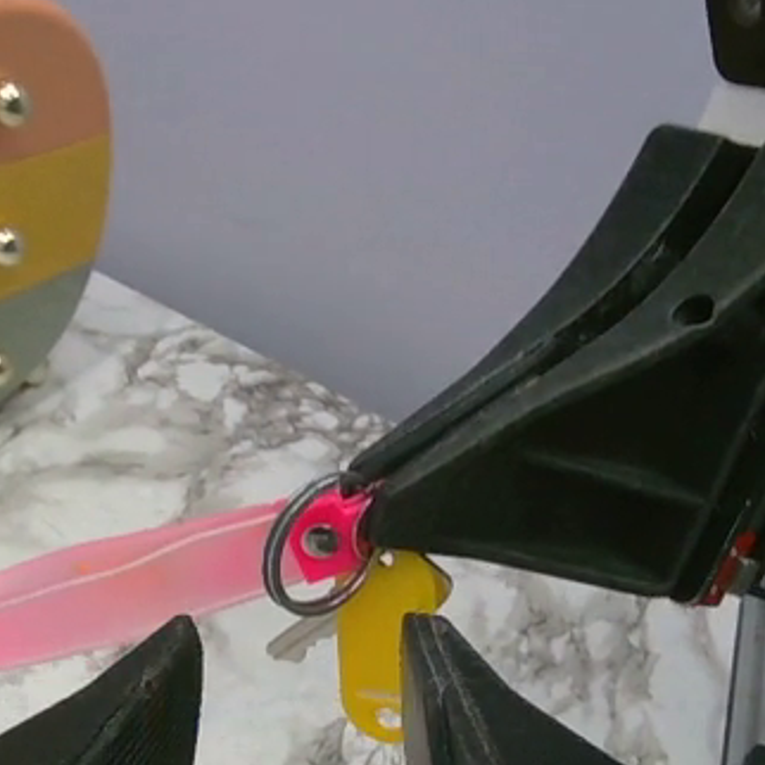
- Suppose something hits the pink key at column 148, row 588 on the side next to the yellow key at column 381, row 647. Does the pink key at column 148, row 588 move left or right in the image?
- Left
- Tapping the yellow key at column 381, row 647 on its left side as the camera sees it: will that move the yellow key at column 381, row 647 away from the pink key at column 148, row 588?
- Yes
